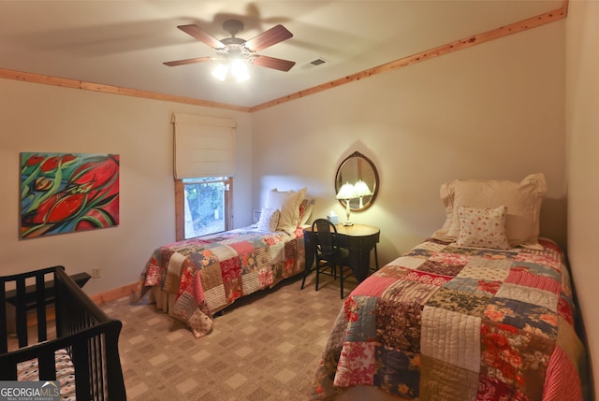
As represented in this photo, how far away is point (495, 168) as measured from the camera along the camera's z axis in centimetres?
282

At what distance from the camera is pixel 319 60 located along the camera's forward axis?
3211 mm

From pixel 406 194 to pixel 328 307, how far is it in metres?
1.49

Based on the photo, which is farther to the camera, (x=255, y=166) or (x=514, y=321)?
(x=255, y=166)

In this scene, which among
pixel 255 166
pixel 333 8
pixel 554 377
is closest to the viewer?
pixel 554 377

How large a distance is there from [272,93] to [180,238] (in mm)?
2402

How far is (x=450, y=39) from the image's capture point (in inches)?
113

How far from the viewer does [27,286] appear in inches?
115

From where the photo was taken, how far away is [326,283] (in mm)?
3818

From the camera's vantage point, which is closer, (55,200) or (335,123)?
(55,200)

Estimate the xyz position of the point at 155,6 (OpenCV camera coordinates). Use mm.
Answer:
(-963, -1305, 2074)

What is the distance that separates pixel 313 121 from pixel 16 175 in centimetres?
330

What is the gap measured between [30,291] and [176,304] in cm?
124

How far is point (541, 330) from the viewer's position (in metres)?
1.25

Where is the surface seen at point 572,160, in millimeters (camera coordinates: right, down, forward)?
(1770, -261, 2008)

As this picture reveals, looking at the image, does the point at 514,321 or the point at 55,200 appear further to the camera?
the point at 55,200

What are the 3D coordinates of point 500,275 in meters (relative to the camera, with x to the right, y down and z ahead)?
(1.18, 0.44, 1.81)

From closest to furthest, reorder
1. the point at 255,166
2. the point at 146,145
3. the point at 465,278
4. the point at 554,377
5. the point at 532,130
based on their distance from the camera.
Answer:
1. the point at 554,377
2. the point at 465,278
3. the point at 532,130
4. the point at 146,145
5. the point at 255,166

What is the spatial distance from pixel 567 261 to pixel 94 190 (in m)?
4.47

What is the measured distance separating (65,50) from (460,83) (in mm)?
3580

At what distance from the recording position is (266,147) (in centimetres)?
493

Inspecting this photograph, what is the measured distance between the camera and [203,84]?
376cm

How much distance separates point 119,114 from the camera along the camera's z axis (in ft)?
11.9
